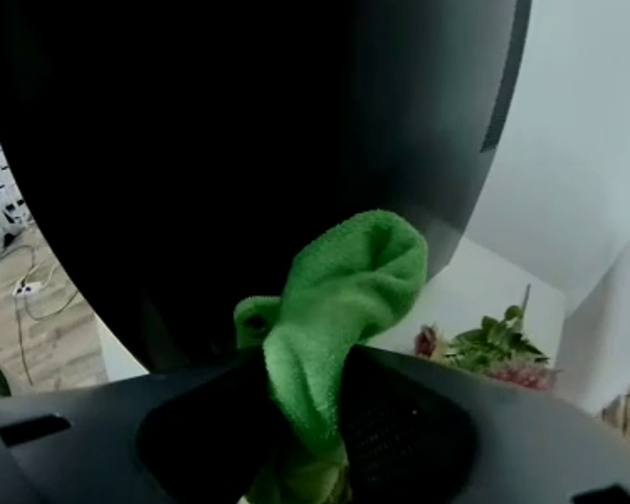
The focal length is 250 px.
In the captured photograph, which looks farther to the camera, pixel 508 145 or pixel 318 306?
pixel 508 145

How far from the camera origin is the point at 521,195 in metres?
0.447

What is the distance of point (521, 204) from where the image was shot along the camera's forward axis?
45.5 centimetres

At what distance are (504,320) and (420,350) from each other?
0.406 feet

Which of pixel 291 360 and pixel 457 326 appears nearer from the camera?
pixel 291 360

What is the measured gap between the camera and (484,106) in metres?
0.172

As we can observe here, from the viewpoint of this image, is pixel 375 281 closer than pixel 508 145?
Yes

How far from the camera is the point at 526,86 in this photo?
0.346m

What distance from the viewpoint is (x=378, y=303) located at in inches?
3.99

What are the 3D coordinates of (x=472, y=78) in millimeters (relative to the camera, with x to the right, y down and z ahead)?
(110, -117, 135)

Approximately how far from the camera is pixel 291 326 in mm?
96

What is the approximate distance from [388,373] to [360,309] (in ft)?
0.091

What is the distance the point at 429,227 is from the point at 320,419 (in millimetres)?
189

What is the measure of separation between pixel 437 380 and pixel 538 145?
22.46 inches

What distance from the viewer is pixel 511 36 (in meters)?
0.144

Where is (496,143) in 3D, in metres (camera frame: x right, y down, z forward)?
(0.213, -0.121, 0.244)

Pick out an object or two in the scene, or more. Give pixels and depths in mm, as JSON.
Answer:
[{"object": "green cloth", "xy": [333, 299], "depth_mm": 99}]

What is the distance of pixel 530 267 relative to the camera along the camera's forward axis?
49.6 cm
